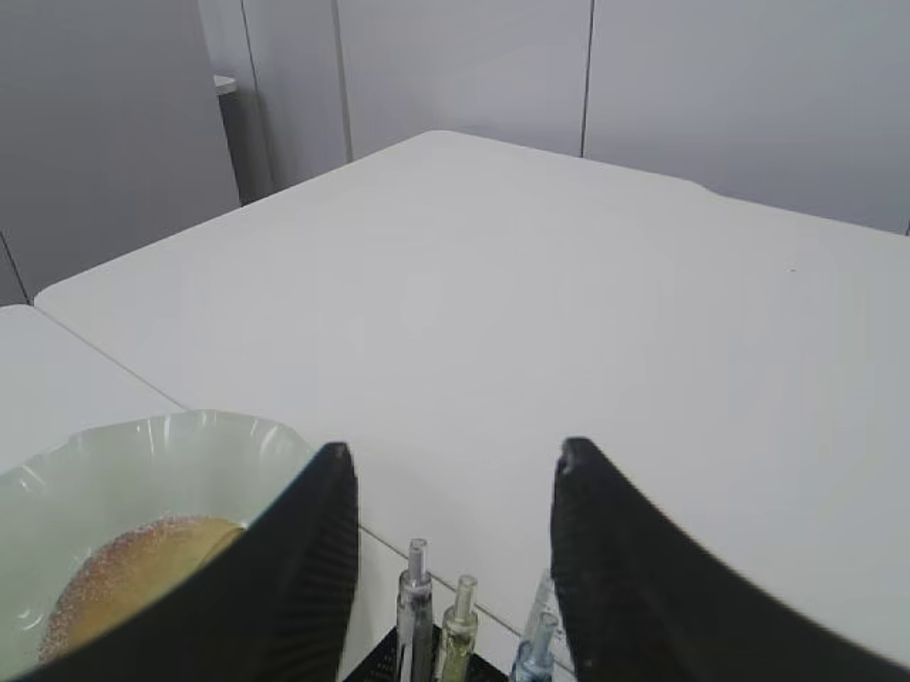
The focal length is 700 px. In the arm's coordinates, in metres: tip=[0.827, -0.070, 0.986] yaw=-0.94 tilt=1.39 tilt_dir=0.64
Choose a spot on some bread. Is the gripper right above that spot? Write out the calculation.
Bread: at (152, 557)
Spot straight below the gripper: below the image
Error right in the image ≈ -0.134 m
Error up in the image ≈ 0.117 m
Image right, in the arm's axes = (cos(yaw), sin(yaw)) = (cos(-0.94), sin(-0.94)) = (0.590, -0.808)
Image up, in the arm's axes = (-sin(yaw), cos(yaw)) = (0.808, 0.590)
Move = error right × image right + error up × image up = -0.134 × (0.590, -0.808) + 0.117 × (0.808, 0.590) = (0.015, 0.177) m
New position = tip + move = (0.827, -0.070) + (0.015, 0.177) = (0.842, 0.107) m
Length of the move = √(0.015² + 0.177²) = 0.178 m
Lined up (within 0.02 m)? 0.178 ≥ 0.02, so no
